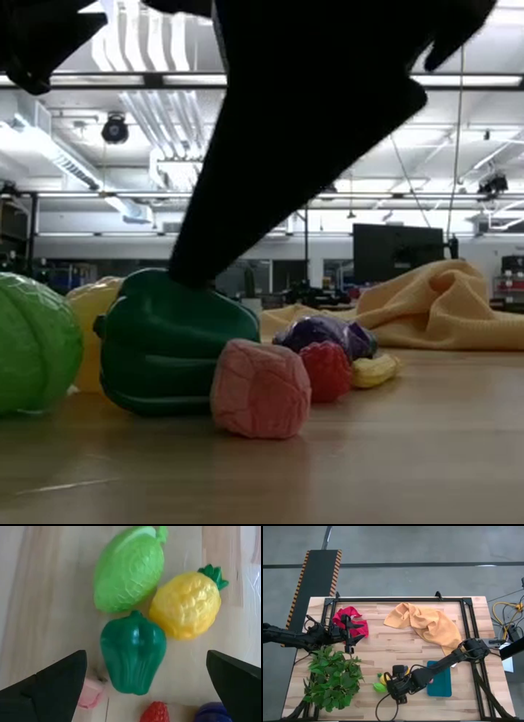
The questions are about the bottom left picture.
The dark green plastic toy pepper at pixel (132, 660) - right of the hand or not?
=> no
